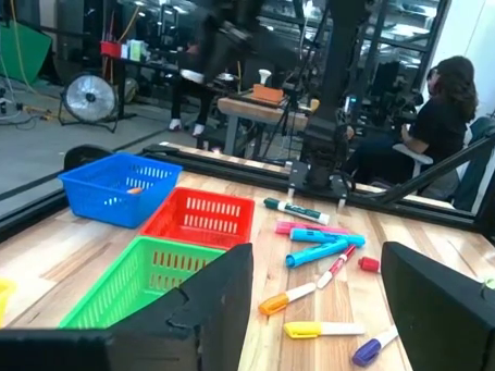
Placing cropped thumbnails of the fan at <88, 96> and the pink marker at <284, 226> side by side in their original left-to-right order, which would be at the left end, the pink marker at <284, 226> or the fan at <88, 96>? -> the fan
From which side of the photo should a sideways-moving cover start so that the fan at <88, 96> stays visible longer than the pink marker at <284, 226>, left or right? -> right
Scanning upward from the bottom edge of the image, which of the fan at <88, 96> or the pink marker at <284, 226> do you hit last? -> the fan
